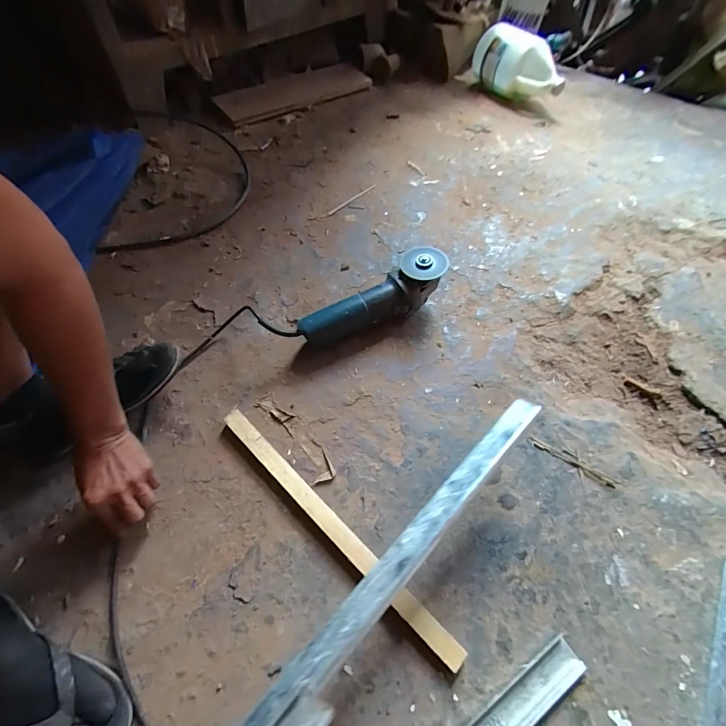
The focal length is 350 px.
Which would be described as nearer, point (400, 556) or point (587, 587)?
point (400, 556)

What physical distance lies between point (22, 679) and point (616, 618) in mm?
682

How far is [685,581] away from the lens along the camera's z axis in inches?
18.53

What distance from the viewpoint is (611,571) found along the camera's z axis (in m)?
0.475

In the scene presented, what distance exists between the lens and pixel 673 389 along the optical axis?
620 mm

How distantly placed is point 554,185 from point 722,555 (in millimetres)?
798

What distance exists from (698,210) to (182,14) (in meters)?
1.295

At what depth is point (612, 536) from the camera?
0.496m

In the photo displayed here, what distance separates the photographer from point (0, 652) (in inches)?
14.32

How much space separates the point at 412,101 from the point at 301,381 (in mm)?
1007

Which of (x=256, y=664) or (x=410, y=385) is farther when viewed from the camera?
(x=410, y=385)

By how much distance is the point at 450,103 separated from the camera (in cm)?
110.3

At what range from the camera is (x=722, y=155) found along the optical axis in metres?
0.993

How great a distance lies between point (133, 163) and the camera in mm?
810

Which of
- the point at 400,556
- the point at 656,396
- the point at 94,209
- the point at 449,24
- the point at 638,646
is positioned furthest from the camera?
the point at 449,24

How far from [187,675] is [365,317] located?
533 millimetres

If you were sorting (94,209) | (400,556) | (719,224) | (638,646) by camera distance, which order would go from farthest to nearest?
1. (719,224)
2. (94,209)
3. (638,646)
4. (400,556)

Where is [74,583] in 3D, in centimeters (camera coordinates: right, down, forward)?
(-37.4, 28.6, 45.8)

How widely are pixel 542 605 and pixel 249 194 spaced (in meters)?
0.957

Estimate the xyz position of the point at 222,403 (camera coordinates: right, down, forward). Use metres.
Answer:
(-0.231, 0.066, 0.581)

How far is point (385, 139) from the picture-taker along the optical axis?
991 millimetres

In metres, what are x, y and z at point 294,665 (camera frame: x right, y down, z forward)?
(-0.070, 0.308, 0.359)
